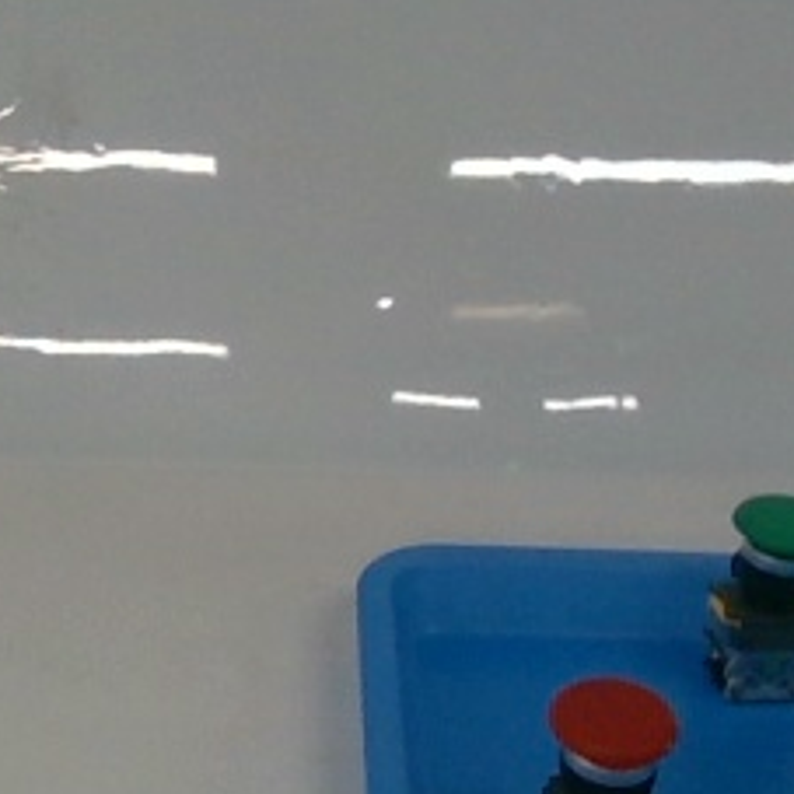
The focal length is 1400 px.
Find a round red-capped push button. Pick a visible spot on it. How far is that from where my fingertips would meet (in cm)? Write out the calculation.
Where the fingertips would meet: pixel (319, 791), depth ≈ 10.0 cm
Round red-capped push button: pixel (610, 718), depth ≈ 42.8 cm
Ahead = object depth - fingertip depth = 42.8 - 10.0 = 32.8 cm
Right of the fingertips ≈ 11.7 cm
Down from the fingertips ≈ 5.2 cm
Straight-line distance = √(ahead² + right² + down²) = √(32.8² + 11.7² + 5.2²) = 35.2 cm
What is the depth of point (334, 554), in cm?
65.6
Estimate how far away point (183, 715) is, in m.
0.554
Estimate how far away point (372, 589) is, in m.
0.570
